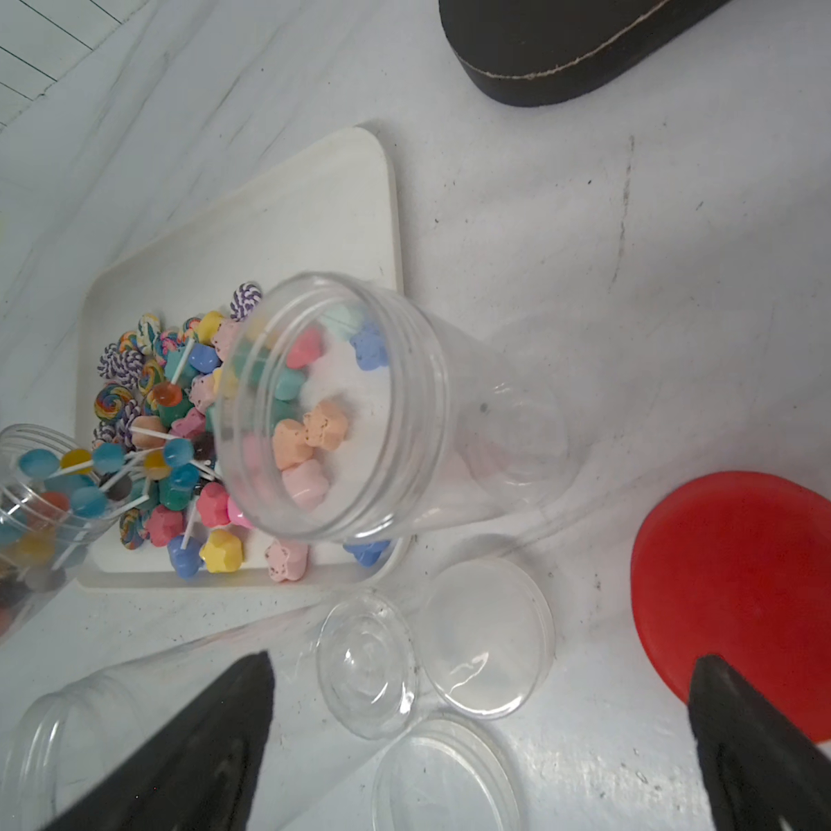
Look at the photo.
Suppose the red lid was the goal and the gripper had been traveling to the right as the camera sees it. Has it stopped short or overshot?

stopped short

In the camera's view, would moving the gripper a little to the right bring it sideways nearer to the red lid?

yes

